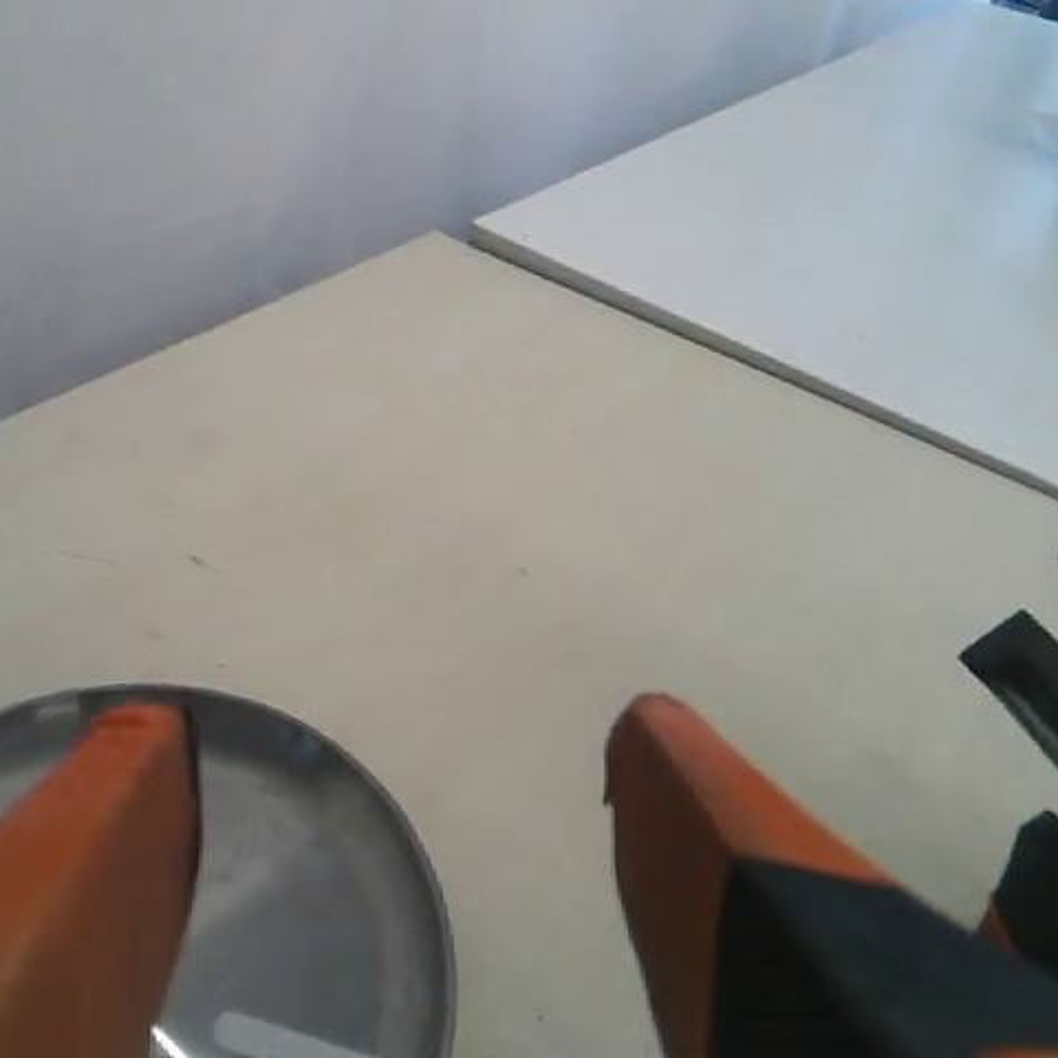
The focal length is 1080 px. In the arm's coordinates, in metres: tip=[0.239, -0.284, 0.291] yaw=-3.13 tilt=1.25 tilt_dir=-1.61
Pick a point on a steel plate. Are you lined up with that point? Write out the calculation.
Steel plate: at (316, 948)
Spot straight below the gripper: below the image
Offset right in the image ≈ 0.005 m
Offset up in the image ≈ 0.140 m
Image right, in the arm's axes = (cos(yaw), sin(yaw)) = (cos(-3.13), sin(-3.13)) = (-1.000, -0.012)
Image up, in the arm's axes = (-sin(yaw), cos(yaw)) = (0.012, -1.000)
Move = offset right · image right + offset up · image up = 0.005 · (-1.000, -0.012) + 0.140 · (0.012, -1.000) = (-0.003, -0.140) m
Target = tip + move = (0.239, -0.284) + (-0.003, -0.140) = (0.236, -0.424) m
Length of the move = √((-0.003)² + (-0.140)²) = 0.140 m
Lined up (within 0.02 m)? 0.140 ≥ 0.02, so no
